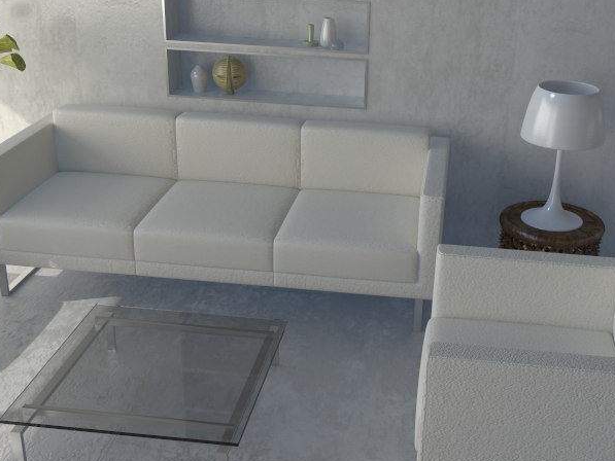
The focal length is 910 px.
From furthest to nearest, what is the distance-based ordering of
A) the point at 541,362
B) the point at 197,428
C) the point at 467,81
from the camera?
the point at 467,81 > the point at 197,428 > the point at 541,362

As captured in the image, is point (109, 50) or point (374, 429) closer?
point (374, 429)

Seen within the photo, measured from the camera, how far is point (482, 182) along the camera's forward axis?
13.9 feet

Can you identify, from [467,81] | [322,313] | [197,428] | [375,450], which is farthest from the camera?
[467,81]

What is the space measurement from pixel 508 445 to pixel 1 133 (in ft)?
10.3

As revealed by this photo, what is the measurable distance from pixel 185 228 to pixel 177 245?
7 centimetres

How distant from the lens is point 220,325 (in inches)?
131

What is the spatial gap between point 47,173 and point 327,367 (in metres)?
1.67

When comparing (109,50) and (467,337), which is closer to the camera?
(467,337)

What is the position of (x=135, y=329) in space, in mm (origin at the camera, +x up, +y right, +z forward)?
(-355, -610, 3294)

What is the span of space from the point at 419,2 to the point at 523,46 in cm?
49

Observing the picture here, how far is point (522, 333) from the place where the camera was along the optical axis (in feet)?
9.46

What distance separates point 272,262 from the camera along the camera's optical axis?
12.0 feet

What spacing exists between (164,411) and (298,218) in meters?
1.21

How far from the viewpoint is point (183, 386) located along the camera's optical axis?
2.95 metres

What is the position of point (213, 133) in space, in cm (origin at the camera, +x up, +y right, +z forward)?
(43, -41, 412)

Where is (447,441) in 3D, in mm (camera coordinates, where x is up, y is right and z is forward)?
(-573, 379, 2436)

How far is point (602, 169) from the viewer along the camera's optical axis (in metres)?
4.12

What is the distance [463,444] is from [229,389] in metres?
0.84

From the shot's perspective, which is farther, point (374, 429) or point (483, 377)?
point (374, 429)

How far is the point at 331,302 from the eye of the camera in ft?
12.9

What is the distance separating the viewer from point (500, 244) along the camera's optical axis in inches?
155

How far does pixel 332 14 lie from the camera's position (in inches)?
169
